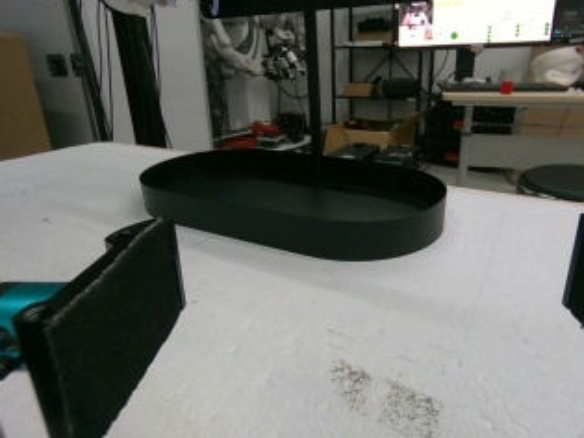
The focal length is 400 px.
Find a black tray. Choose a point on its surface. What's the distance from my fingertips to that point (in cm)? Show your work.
Where the fingertips would meet: at (361, 245), depth ≈ 11.2 cm
Black tray: at (360, 212), depth ≈ 36.4 cm
Forward = object depth - fingertip depth = 36.4 - 11.2 = 25.2 cm
Right of the fingertips ≈ 1.9 cm
Down from the fingertips ≈ -1.1 cm
Distance = sqrt(forward^2 + right^2 + down^2) = sqrt(25.2^2 + 1.9^2 + (-1.1)^2) = 25.3 cm
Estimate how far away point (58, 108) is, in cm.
197.3
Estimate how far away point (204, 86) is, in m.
2.558
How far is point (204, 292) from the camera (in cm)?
24.8
